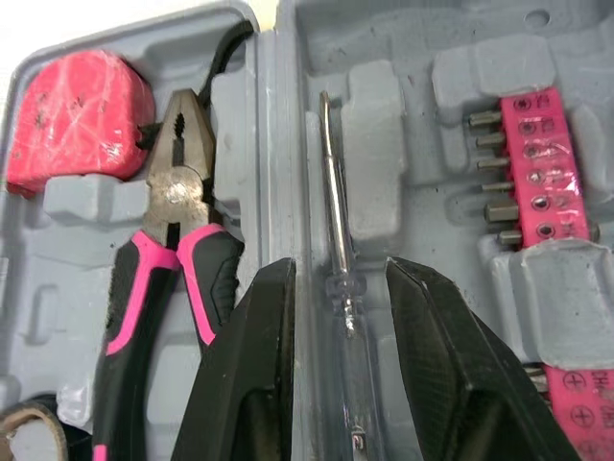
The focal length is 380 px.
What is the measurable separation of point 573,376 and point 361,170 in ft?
0.262

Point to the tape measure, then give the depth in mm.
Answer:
[77, 114], 154 mm

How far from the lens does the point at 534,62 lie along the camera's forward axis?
0.372 feet

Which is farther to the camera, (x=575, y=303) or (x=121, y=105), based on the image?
(x=121, y=105)

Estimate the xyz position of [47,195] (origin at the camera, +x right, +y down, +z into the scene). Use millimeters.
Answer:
(-104, -14, 150)

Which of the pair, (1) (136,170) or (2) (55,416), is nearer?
(2) (55,416)

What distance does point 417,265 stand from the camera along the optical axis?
0.300 ft

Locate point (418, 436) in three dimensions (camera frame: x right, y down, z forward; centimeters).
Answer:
(2.4, 4.4, 8.0)

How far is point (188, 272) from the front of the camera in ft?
0.405

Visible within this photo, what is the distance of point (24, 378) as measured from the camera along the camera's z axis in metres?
0.142

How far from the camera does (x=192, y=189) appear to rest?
137 mm

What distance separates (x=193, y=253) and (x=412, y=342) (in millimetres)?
76

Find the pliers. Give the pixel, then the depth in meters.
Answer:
(167, 250), 0.132 meters

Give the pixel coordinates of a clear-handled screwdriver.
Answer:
[332, 193]

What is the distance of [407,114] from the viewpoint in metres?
0.128

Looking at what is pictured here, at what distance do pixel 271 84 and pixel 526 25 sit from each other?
9.0 centimetres

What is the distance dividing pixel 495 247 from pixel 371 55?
84mm

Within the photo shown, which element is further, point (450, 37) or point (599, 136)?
point (450, 37)

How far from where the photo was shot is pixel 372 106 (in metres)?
0.125

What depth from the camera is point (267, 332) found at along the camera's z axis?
6.8cm
